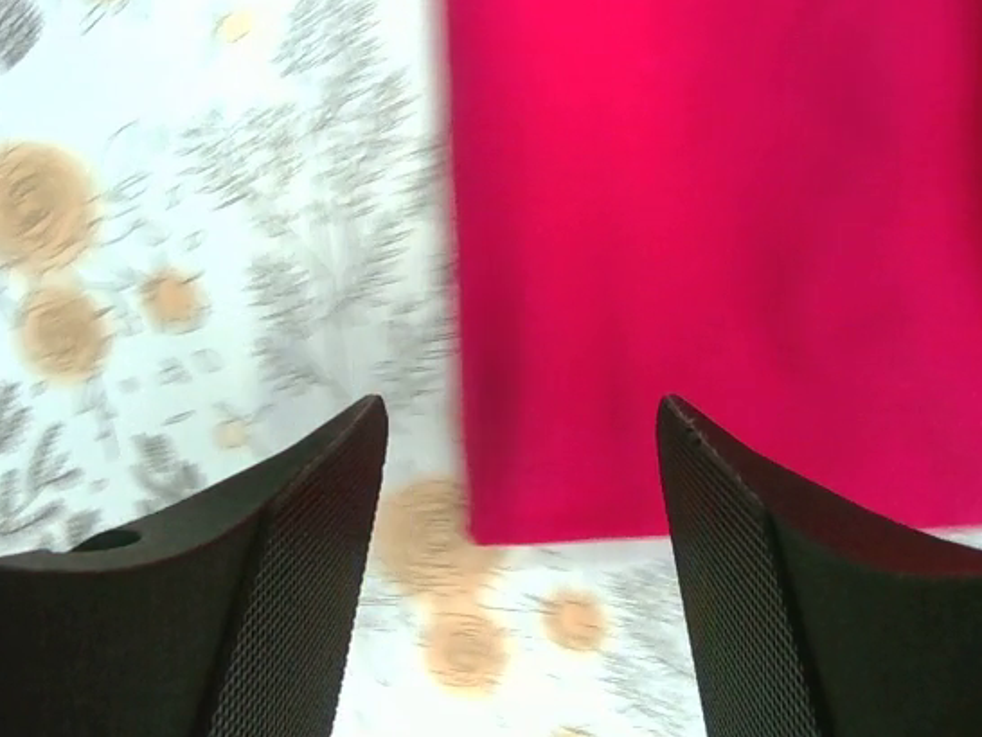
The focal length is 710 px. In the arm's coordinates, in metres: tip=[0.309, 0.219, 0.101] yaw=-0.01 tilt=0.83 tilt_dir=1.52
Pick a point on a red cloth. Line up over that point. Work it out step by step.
Red cloth: pixel (779, 123)
Where the gripper would land: (512, 369)
Offset right in the picture ≈ 0.083 m
Offset up in the picture ≈ 0.079 m
Picture right, in the arm's axes = (cos(yaw), sin(yaw)) = (cos(-0.01), sin(-0.01)) = (1.000, -0.010)
Picture up, in the arm's axes = (-sin(yaw), cos(yaw)) = (0.010, 1.000)
Move = offset right * picture right + offset up * picture up = 0.083 * (1.000, -0.010) + 0.079 * (0.010, 1.000) = (0.084, 0.078) m
Target = tip + move = (0.309, 0.219) + (0.084, 0.078) = (0.393, 0.297) m
Length of the move = sqrt(0.084^2 + 0.078^2) = 0.115 m
Lined up before moving (within 0.02 m)? 0.115 >= 0.02, so no
